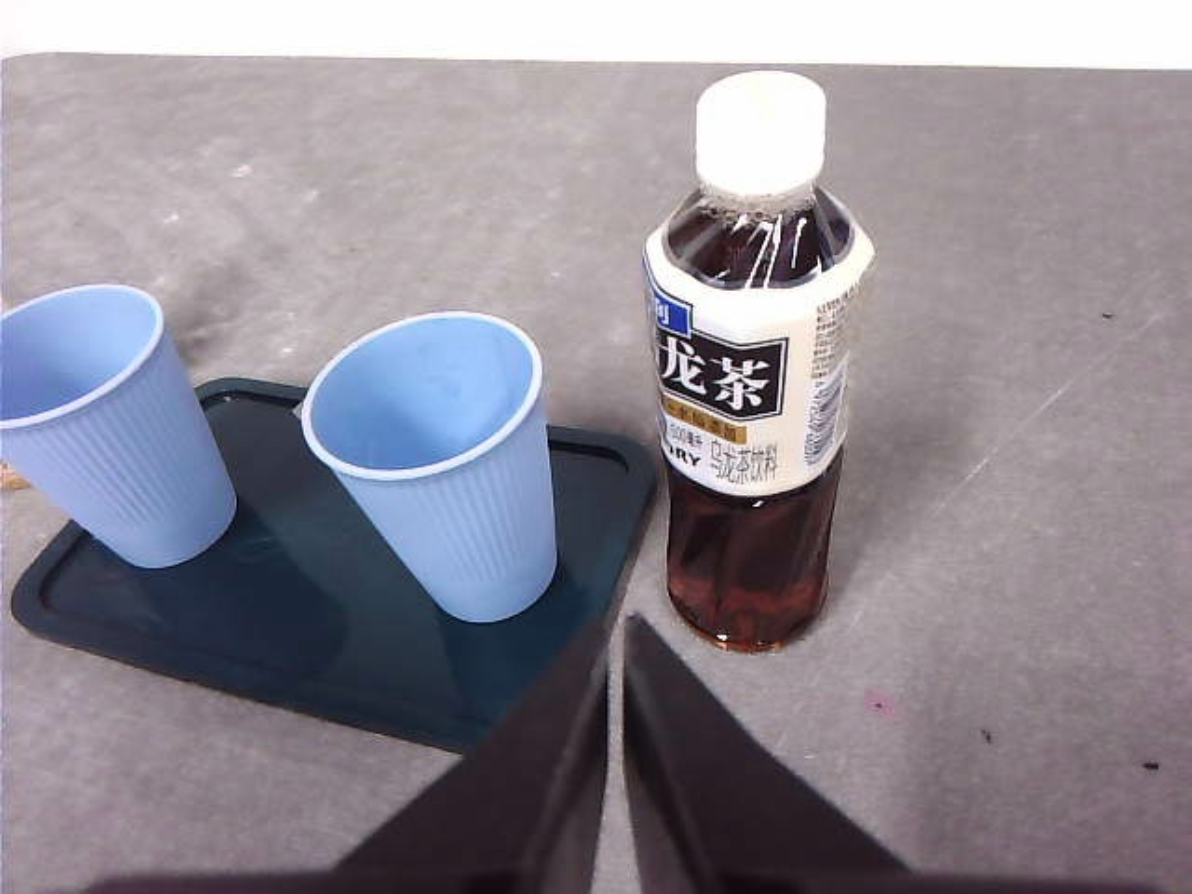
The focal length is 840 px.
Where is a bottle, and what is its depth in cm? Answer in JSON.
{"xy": [758, 265], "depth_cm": 20.4}
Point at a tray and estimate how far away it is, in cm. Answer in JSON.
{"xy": [300, 615], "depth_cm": 35.5}
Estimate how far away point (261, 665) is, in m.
0.341
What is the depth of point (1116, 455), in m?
0.373
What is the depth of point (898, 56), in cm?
63.2
